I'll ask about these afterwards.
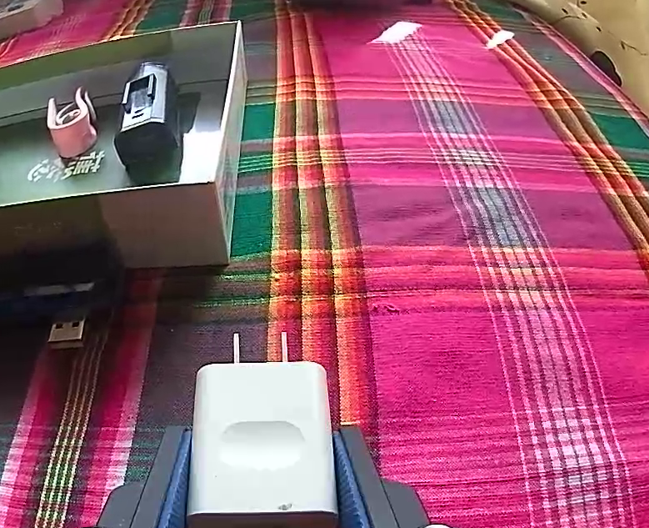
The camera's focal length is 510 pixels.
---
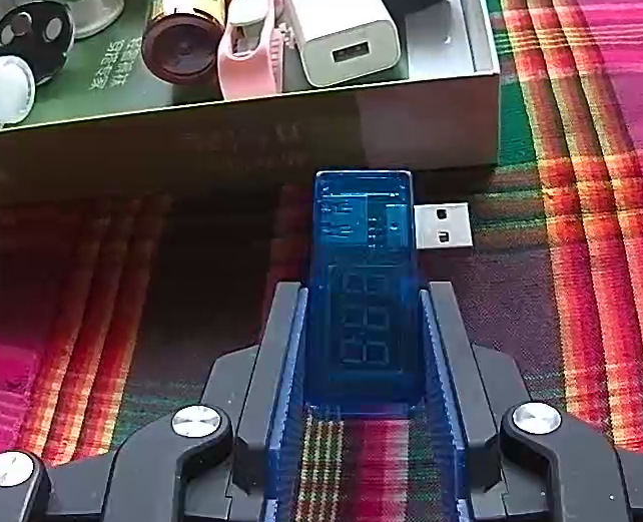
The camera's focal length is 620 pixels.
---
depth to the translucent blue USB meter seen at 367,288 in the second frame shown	12.5 cm
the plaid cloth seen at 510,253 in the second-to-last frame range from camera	17.8 cm
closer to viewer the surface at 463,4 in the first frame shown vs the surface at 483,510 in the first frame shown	The surface at 483,510 in the first frame shown
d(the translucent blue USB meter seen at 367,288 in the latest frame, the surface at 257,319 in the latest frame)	5.0 cm
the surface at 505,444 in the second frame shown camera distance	8.1 cm
